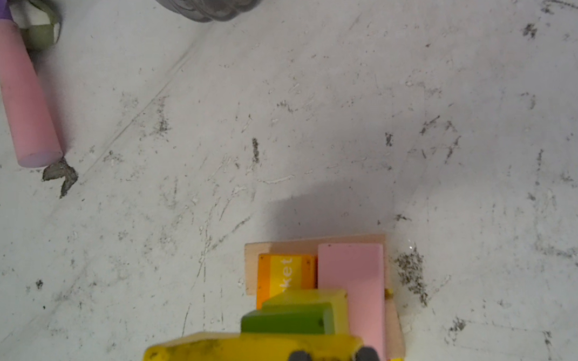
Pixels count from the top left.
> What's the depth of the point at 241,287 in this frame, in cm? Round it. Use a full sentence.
Relative to the camera, the point at 241,287 sits at a depth of 23 cm.
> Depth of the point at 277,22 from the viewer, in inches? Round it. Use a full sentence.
The camera sees the point at 277,22 at a depth of 9 in.
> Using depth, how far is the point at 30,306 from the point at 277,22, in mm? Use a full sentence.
The point at 30,306 and the point at 277,22 sit about 253 mm from each other.
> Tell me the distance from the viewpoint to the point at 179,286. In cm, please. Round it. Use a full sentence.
Along the camera's viewing axis, the point at 179,286 is 24 cm out.
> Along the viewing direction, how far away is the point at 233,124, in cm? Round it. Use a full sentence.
In this image, the depth of the point at 233,124 is roughly 24 cm.
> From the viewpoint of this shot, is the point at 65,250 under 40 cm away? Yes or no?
Yes
